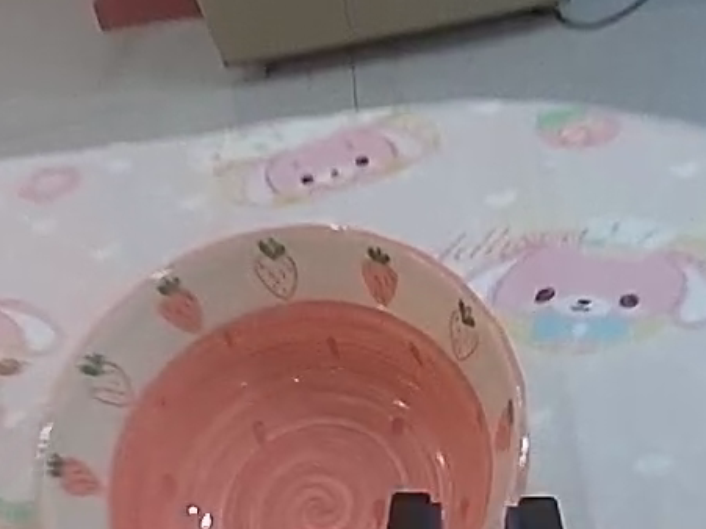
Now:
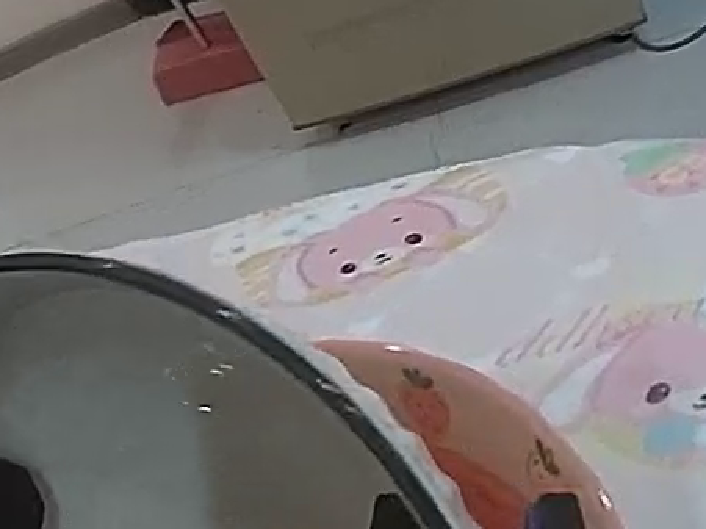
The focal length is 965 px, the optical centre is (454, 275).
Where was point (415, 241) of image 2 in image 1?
[363, 163]
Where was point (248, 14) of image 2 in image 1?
out of view
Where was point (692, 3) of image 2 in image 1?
out of view
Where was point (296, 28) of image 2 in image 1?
out of view
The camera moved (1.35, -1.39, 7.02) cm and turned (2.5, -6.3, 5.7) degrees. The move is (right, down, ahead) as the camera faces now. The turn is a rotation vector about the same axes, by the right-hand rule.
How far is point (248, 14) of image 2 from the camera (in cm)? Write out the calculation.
In image 1: out of view, so can't triangulate
Depth by eye ≈ 118.3 cm
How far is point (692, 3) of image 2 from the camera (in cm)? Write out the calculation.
In image 1: out of view, so can't triangulate
Depth by eye ≈ 134.4 cm
